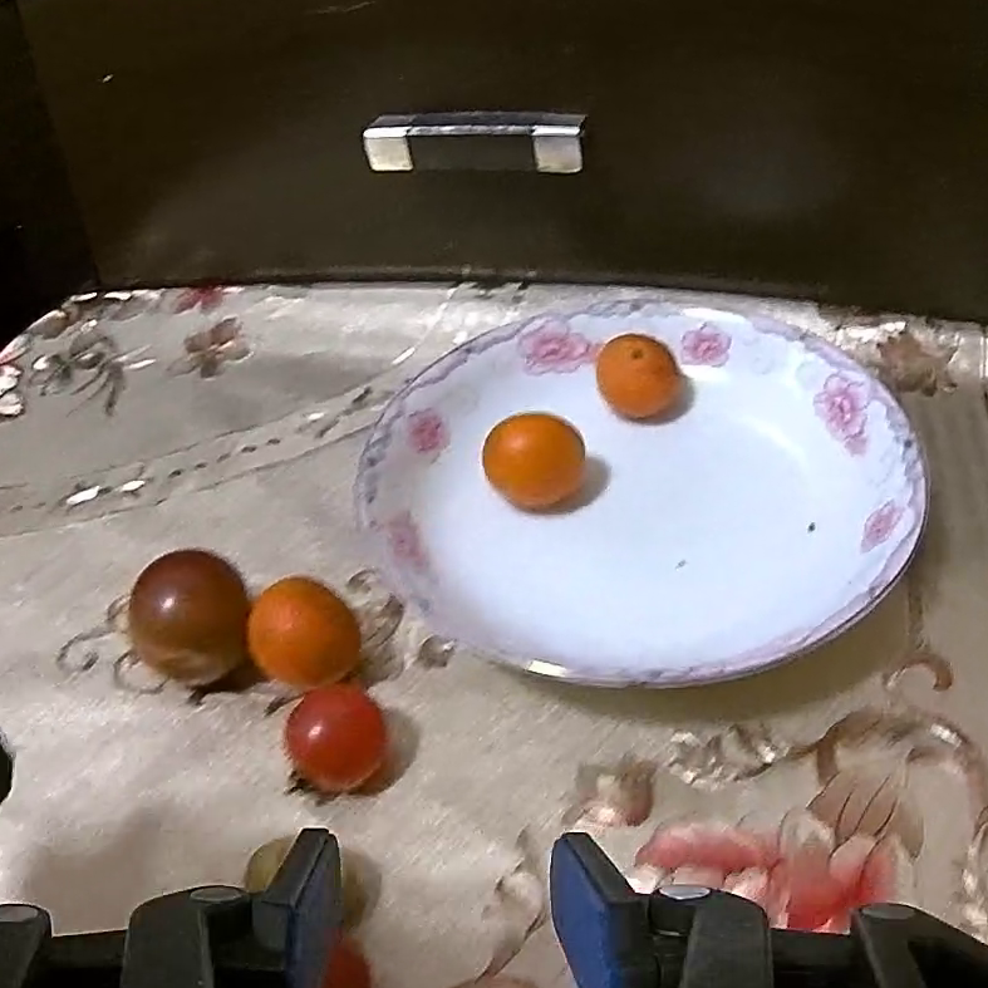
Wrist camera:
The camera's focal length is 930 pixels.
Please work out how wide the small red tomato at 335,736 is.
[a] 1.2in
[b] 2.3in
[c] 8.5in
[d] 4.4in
a
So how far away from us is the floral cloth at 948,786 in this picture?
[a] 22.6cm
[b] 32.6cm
a
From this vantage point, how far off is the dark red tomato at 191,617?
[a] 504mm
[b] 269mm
b
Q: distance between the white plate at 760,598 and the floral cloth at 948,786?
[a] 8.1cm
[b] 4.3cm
a
